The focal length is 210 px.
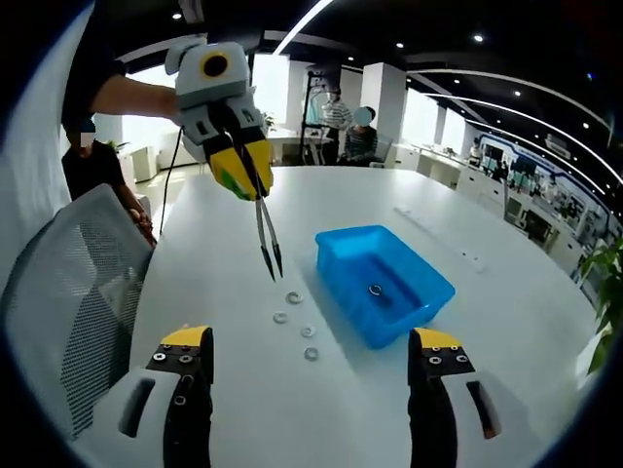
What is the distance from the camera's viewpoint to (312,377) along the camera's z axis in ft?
0.530

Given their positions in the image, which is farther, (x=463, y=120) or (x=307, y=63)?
(x=463, y=120)

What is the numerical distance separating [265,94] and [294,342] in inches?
175.03

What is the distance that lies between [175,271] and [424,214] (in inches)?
23.69

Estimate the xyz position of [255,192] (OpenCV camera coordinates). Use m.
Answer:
(-0.040, -0.032, 0.138)

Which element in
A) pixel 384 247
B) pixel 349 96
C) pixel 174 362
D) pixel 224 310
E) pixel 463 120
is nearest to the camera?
pixel 174 362

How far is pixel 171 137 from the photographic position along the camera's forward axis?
10.435 ft

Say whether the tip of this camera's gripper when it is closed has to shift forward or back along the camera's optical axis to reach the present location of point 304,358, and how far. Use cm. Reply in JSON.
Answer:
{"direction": "forward", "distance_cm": 5.4}

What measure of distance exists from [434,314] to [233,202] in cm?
47.3

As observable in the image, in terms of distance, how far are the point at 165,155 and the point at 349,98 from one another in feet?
13.799

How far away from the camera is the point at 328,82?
151.0 cm

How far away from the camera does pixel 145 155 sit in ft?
8.759

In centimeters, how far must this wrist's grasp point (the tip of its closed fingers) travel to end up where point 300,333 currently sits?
9.1

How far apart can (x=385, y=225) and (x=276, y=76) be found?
14.393 feet

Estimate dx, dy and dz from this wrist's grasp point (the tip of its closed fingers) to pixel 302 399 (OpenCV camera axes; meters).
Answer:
(-0.013, 0.081, 0.016)

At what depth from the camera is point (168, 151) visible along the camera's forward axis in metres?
3.299

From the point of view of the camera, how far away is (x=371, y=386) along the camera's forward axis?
153mm

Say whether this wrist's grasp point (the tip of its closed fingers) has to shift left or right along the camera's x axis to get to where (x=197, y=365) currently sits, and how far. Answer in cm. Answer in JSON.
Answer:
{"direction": "left", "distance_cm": 7.2}

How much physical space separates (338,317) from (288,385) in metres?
0.100

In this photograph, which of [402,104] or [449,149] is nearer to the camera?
[402,104]

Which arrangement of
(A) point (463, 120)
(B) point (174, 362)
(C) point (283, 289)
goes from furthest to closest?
(A) point (463, 120) > (C) point (283, 289) > (B) point (174, 362)

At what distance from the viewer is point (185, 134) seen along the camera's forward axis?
0.451 feet

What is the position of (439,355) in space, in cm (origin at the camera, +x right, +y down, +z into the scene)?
(7.9, 7.3, 9.5)

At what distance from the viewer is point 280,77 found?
3244mm

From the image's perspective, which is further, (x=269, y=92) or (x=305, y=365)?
(x=269, y=92)

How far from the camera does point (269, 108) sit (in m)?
3.514

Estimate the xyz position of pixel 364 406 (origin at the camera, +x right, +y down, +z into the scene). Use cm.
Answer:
(4.7, 15.1, 13.6)
